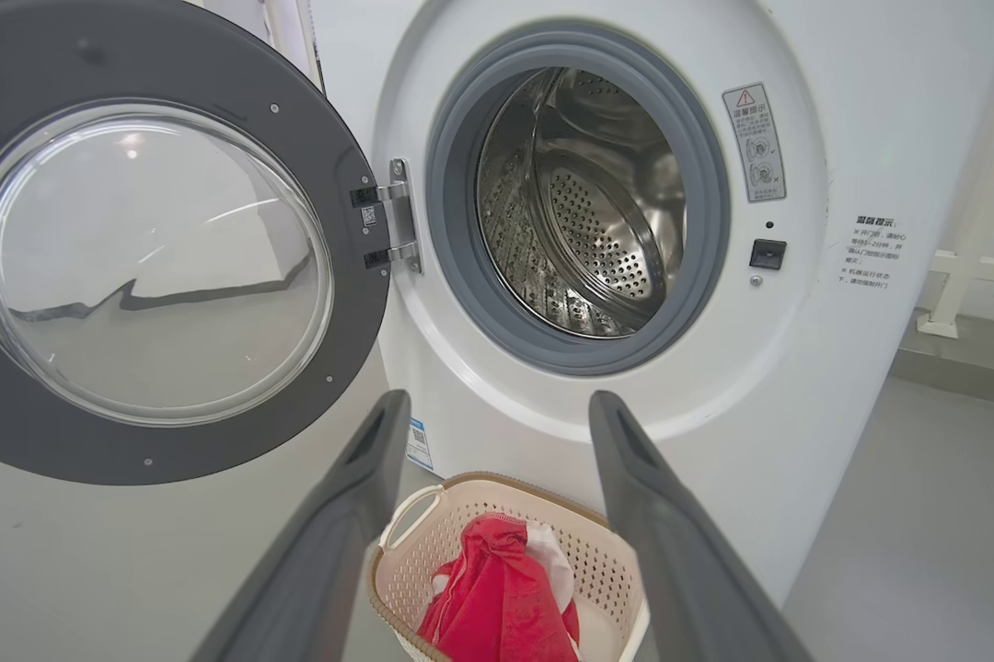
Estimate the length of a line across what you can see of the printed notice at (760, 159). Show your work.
True span ≈ 8.0 cm
Edge pixels: (743, 88), (770, 199)
Span in pixels = √((770 − 743)² + (199 − 88)²) = 114 px
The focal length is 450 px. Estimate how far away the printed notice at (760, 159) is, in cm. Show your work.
Distance from the camera = focal length × true span ÷ span in pixels = 450 × 8.0 ÷ 114 = 31.6 cm
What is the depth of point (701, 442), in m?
0.421
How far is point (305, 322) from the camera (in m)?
0.508
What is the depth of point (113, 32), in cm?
33.9
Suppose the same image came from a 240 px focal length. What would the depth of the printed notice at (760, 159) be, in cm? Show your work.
Distance from the camera = focal length × true span ÷ span in pixels = 240 × 8.0 ÷ 114 = 16.8 cm
